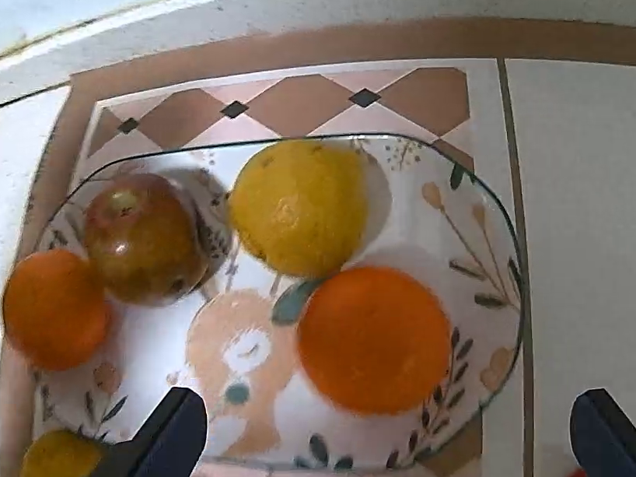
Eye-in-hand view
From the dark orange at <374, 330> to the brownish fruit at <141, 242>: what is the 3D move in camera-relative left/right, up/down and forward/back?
103 millimetres to the left / 33 millimetres up / 19 millimetres forward

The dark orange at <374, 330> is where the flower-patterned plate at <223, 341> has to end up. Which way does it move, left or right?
Right

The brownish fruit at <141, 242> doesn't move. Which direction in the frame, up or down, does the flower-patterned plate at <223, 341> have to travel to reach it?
Up

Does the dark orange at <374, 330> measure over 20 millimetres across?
Yep

